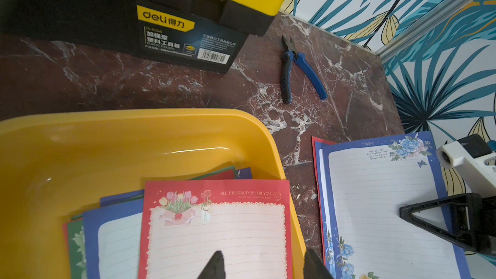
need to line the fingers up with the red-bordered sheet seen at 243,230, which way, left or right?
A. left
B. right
A. left
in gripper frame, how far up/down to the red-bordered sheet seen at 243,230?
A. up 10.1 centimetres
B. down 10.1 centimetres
B. down 10.1 centimetres
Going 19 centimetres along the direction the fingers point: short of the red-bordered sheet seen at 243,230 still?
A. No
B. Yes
A. No
